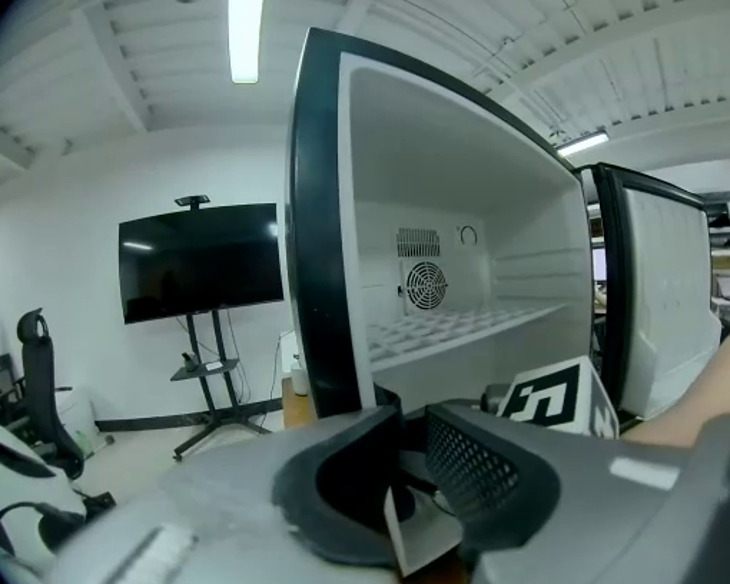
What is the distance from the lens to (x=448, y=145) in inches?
7.11

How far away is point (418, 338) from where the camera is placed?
19.7 cm

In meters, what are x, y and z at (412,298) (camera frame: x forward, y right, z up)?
(0.341, 0.077, -0.010)

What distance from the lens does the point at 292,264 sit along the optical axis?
0.312 ft

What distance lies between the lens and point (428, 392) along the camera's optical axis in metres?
0.361

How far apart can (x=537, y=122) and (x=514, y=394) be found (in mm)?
3255

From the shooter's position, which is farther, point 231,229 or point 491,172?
point 231,229

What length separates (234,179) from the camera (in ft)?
5.978

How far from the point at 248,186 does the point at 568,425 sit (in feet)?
7.896

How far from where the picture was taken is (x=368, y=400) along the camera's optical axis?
0.110m

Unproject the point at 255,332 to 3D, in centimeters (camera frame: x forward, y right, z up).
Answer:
(179.9, -94.6, -34.1)

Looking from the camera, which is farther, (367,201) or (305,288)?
(367,201)

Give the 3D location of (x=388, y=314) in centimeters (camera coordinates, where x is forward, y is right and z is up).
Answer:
(33.6, 3.7, -3.5)

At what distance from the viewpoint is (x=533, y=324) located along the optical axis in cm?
32.3

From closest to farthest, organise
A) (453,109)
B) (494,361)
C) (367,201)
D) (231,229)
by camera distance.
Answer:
(453,109) < (367,201) < (494,361) < (231,229)

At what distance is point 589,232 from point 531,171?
0.147 meters

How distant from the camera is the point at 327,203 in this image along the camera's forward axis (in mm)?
95

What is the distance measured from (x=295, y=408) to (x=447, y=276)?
1.761 ft

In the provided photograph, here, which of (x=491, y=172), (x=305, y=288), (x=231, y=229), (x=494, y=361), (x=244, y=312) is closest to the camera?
(x=305, y=288)

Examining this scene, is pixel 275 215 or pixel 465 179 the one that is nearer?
pixel 465 179

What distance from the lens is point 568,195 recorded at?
23.4cm

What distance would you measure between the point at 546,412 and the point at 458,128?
0.225 metres

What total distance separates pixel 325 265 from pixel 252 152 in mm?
2493
